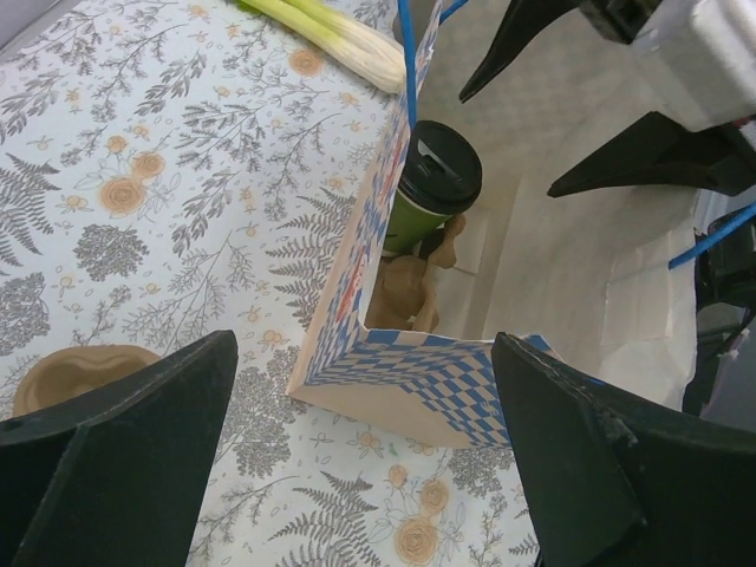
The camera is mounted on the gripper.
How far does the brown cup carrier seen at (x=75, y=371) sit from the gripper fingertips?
around 29.4 centimetres

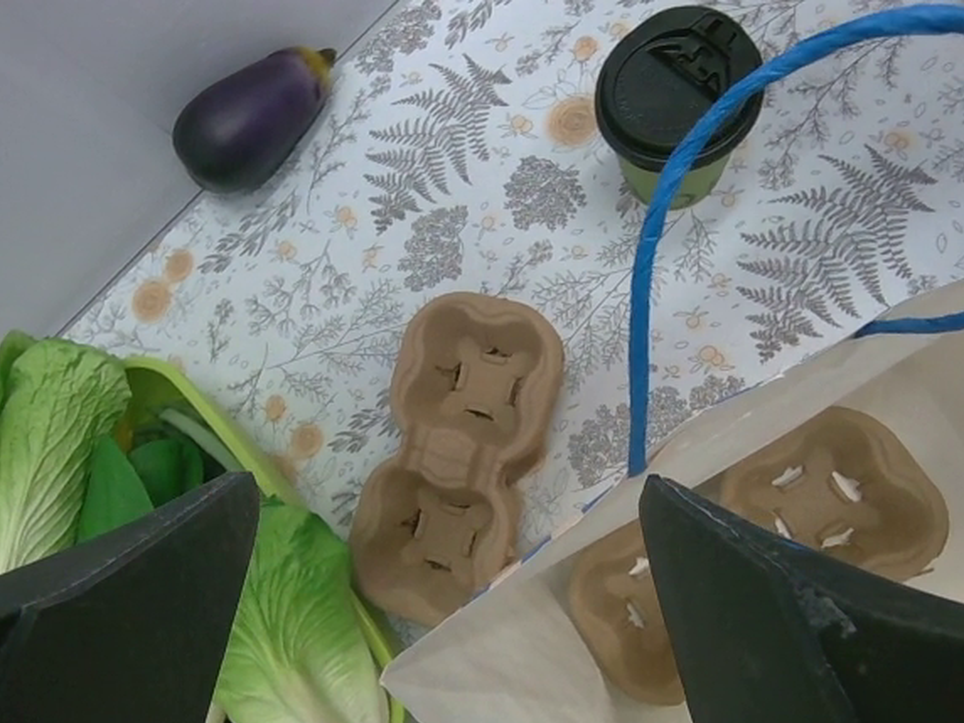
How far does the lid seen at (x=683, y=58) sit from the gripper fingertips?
around 32.0 centimetres

